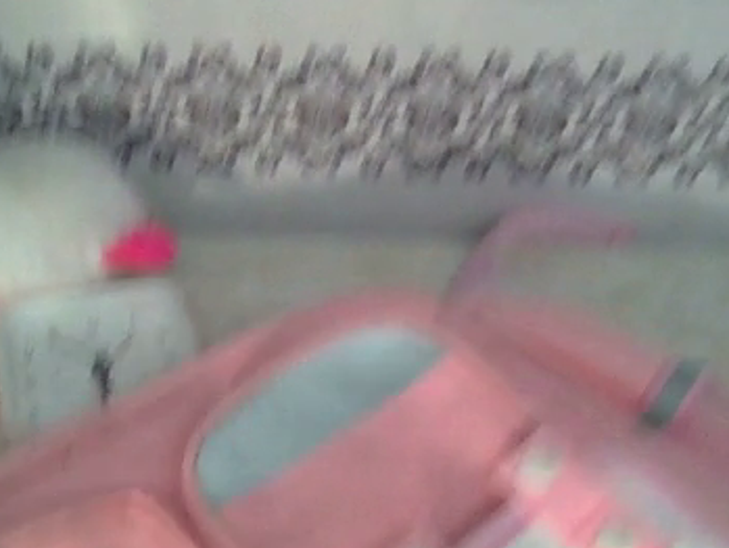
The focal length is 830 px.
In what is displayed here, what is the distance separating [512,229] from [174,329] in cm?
22.4

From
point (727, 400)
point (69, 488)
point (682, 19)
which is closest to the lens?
point (69, 488)

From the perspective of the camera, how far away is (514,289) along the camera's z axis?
0.460 meters

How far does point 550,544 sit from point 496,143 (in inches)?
10.61

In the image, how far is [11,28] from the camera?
0.425 meters

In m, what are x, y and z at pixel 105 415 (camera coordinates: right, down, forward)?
(-0.093, 0.050, 0.286)

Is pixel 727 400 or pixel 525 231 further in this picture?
pixel 525 231

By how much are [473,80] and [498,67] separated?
0.014 meters

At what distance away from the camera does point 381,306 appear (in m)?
0.326

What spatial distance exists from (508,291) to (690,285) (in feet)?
0.339

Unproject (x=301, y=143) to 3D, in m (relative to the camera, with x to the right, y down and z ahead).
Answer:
(-0.036, -0.072, 0.469)

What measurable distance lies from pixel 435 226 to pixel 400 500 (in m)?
0.261

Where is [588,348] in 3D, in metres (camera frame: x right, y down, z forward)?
(0.093, 0.031, 0.349)

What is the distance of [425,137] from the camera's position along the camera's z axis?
470 millimetres

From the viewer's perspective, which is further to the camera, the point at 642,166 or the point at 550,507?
the point at 642,166

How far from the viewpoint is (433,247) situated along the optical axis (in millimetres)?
486

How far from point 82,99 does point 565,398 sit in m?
0.304

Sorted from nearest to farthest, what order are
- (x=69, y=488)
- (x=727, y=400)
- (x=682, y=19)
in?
(x=69, y=488) < (x=727, y=400) < (x=682, y=19)

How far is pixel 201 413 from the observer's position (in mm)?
288

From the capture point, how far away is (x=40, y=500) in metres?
0.248

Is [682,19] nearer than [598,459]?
No

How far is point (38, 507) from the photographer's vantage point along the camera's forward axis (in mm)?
245

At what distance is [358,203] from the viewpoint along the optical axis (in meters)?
0.492
